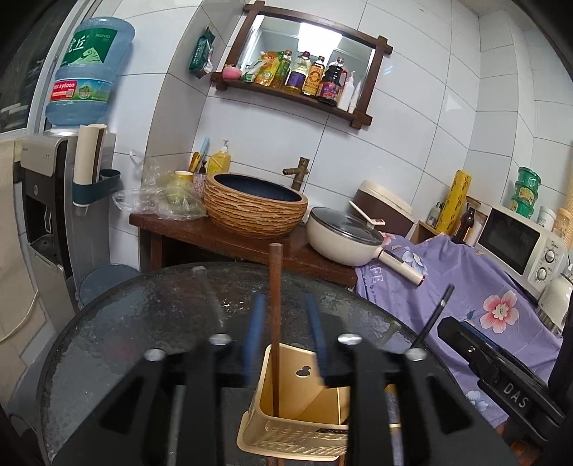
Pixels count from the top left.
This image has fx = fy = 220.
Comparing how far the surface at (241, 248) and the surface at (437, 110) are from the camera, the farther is the surface at (437, 110).
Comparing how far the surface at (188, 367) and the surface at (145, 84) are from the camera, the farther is the surface at (145, 84).
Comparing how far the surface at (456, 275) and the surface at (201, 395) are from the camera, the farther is the surface at (456, 275).
